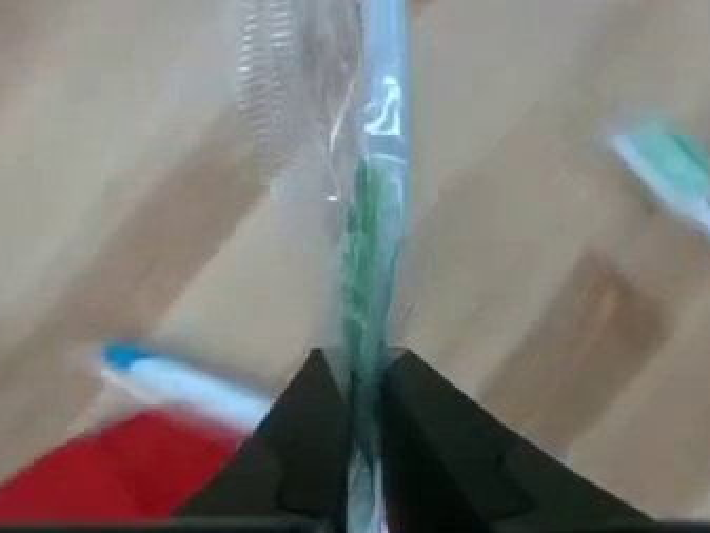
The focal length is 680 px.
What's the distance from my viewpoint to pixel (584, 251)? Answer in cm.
22.8 cm.
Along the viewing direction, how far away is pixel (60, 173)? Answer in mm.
224 mm.
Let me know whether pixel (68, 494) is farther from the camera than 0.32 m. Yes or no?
No.
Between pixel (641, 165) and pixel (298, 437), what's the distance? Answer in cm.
18.8 cm.
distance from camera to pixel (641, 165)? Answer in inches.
8.9 in.
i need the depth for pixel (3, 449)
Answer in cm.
23.1 cm.
